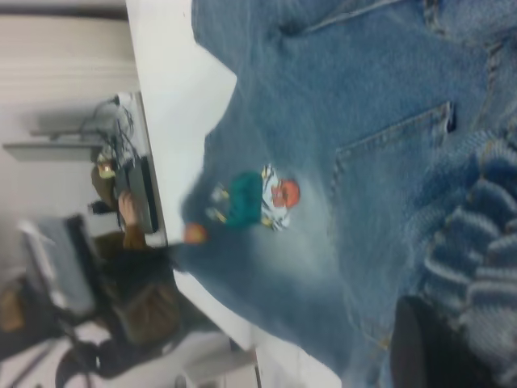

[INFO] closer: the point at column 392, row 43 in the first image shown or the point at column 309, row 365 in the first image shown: The point at column 392, row 43 in the first image shown
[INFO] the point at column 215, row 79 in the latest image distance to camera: 53.4 centimetres
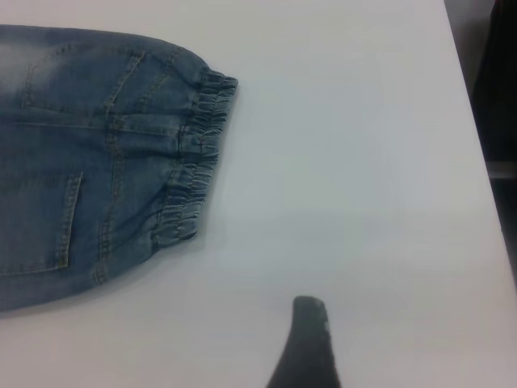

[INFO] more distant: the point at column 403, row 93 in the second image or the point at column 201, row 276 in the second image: The point at column 403, row 93 in the second image
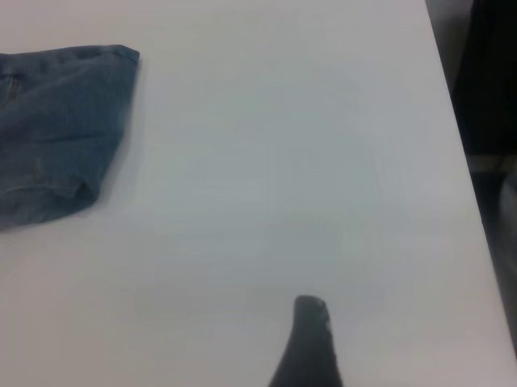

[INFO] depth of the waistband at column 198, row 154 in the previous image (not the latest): 50.4 centimetres
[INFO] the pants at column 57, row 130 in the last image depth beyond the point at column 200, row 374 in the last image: 13.9 centimetres
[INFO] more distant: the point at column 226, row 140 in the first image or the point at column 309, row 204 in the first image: The point at column 226, row 140 in the first image
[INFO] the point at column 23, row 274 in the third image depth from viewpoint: 44.9 centimetres
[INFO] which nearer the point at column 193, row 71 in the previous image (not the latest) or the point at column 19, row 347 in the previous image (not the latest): The point at column 19, row 347 in the previous image (not the latest)
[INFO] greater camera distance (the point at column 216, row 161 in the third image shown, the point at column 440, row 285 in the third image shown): The point at column 216, row 161 in the third image shown
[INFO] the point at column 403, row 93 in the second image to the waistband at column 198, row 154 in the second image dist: 22.9 centimetres
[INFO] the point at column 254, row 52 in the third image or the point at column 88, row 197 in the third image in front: The point at column 88, row 197 in the third image
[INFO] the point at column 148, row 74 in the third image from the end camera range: 84.7 centimetres
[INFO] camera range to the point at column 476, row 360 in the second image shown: 38.1 centimetres
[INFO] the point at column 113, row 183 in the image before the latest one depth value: 50.1 centimetres
